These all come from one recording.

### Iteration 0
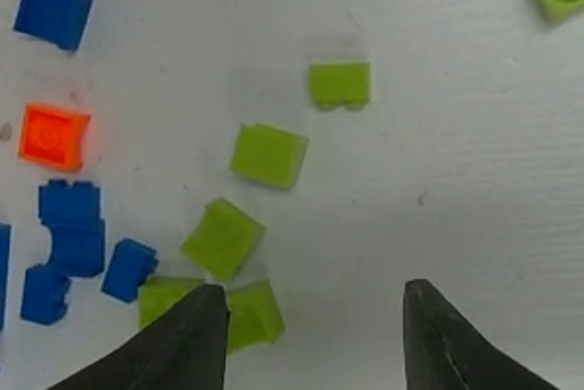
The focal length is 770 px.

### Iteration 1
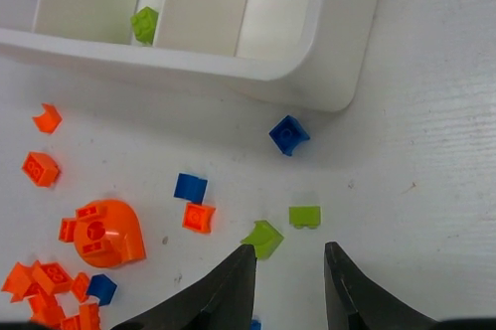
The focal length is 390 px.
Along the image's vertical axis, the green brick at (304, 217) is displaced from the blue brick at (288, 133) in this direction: down.
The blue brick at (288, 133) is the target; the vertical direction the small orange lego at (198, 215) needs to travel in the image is up.
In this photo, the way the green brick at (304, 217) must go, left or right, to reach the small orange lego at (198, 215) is left.
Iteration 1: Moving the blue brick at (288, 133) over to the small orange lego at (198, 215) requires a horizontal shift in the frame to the left.
